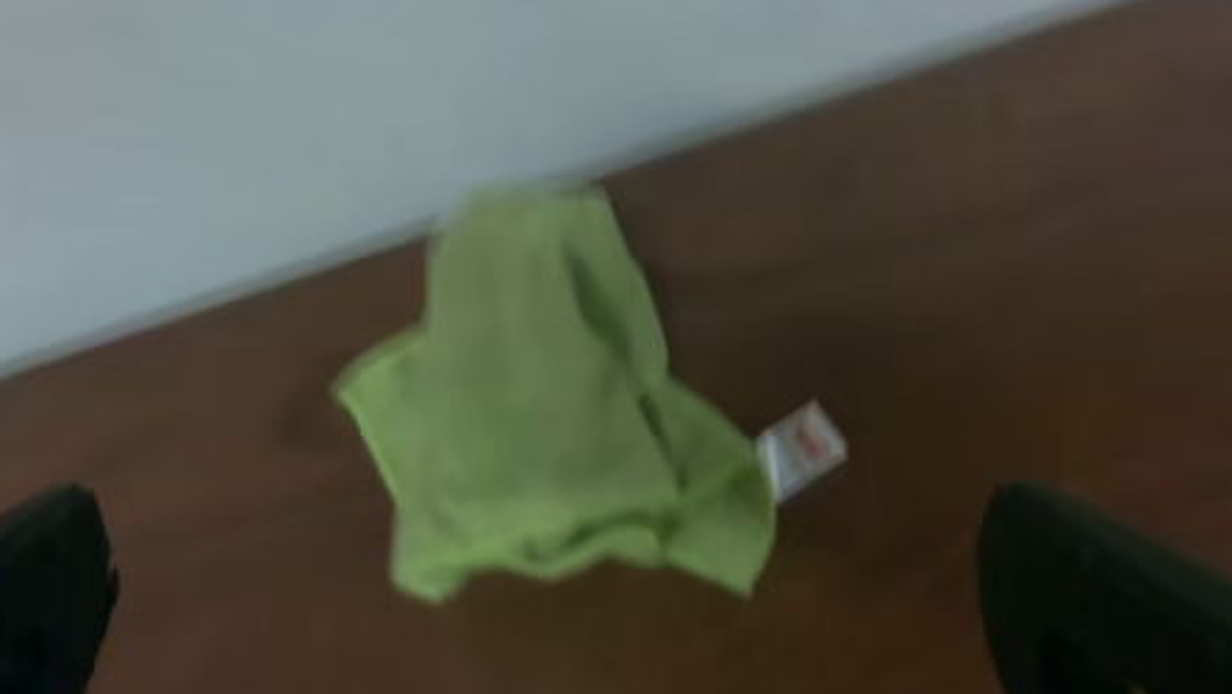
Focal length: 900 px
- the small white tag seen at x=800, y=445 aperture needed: 31 mm
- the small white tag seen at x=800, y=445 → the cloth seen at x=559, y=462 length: 92 mm
